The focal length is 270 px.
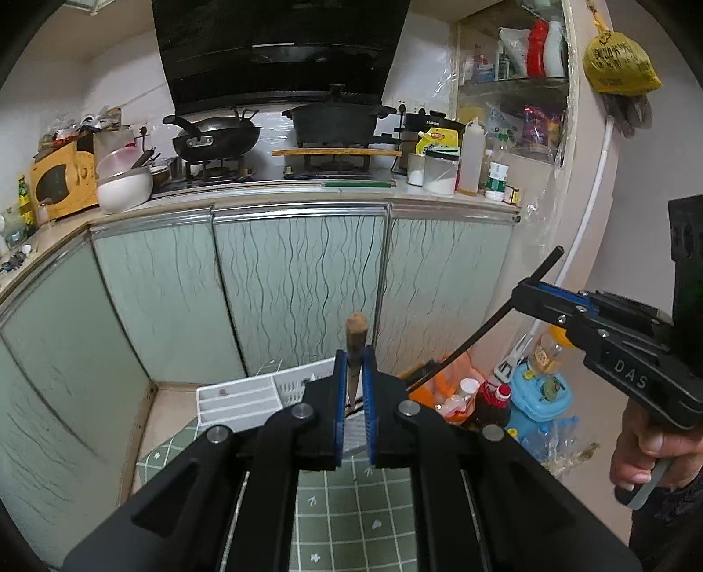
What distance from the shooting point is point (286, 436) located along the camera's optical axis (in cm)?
6.6

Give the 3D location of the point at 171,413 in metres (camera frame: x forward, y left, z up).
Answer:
(0.844, 0.735, -0.487)

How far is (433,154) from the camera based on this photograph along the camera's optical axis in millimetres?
671

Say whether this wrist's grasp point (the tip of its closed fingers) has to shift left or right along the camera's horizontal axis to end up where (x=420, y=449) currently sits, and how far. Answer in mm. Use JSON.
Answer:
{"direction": "right", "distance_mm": 18}

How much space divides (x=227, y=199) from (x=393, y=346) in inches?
27.37

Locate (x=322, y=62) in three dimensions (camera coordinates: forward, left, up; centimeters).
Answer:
(74.7, 11.1, 88.0)

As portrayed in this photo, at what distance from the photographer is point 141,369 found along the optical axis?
80.5 centimetres

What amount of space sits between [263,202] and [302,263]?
0.192 meters

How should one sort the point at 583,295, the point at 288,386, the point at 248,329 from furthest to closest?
the point at 248,329 > the point at 288,386 > the point at 583,295

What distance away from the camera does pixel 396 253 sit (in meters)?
0.723

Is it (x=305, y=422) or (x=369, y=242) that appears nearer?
(x=305, y=422)

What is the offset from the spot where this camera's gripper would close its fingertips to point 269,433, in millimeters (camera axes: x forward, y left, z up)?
(-64, 23, -5)

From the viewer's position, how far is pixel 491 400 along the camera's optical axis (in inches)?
26.87

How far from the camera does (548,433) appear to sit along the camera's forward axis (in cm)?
65.3

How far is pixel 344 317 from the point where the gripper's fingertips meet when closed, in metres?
0.698

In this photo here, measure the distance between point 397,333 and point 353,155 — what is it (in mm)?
634

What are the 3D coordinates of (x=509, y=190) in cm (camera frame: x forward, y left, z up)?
(70.9, -50.3, 32.9)

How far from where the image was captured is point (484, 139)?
2.122ft

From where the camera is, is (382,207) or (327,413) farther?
(382,207)

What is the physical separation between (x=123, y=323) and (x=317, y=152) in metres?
0.872

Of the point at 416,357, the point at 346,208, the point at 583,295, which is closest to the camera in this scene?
the point at 583,295

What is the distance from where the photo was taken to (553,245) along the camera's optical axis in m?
0.599

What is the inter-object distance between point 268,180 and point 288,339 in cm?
49.1

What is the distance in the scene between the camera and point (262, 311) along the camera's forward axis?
2.517 feet

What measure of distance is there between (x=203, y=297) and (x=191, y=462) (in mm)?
762

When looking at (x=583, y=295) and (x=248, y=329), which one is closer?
(x=583, y=295)

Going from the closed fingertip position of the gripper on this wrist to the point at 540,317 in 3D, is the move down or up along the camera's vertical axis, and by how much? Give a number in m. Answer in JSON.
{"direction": "up", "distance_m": 0.020}
